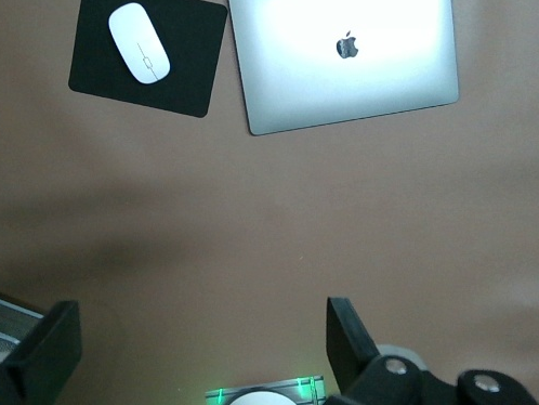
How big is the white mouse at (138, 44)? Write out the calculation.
Physical size ≈ 11.3 cm
Opposite edges: (121, 6), (156, 82)
Apparent size = √((156 - 121)² + (82 - 6)²) = 84 px
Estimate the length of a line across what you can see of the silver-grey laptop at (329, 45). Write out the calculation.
Physical size ≈ 30.4 cm
Opposite edges: (238, 60), (453, 25)
Apparent size = √((453 - 238)² + (60 - 25)²) = 218 px
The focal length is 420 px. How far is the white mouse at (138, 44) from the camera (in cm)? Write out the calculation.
Depth = focal length · physical size / apparent size = 420 · 11.3 / 84 = 56.5 cm
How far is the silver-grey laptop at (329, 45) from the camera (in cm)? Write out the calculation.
Depth = focal length · physical size / apparent size = 420 · 30.4 / 218 = 58.6 cm
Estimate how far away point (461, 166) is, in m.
0.62
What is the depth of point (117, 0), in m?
0.59
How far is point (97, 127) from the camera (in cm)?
61.9
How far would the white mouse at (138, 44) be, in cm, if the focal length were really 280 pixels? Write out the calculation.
Depth = focal length · physical size / apparent size = 280 · 11.3 / 84 = 37.7 cm
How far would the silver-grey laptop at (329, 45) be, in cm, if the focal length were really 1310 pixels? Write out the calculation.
Depth = focal length · physical size / apparent size = 1310 · 30.4 / 218 = 182.7 cm
